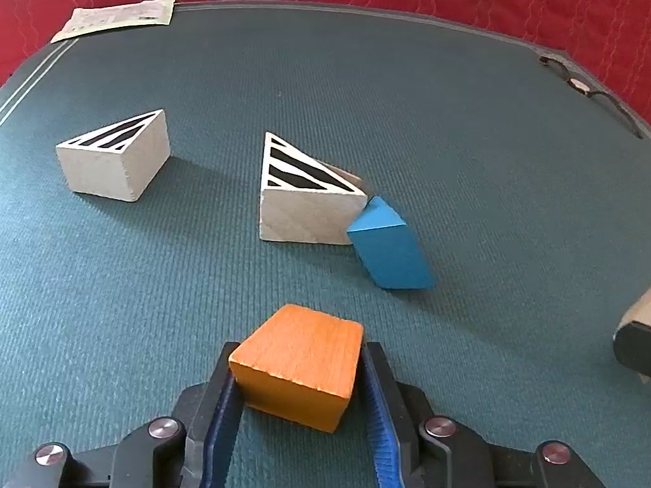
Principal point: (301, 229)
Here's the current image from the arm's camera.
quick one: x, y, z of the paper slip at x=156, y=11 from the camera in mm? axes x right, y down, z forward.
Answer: (-180, -287, 384)
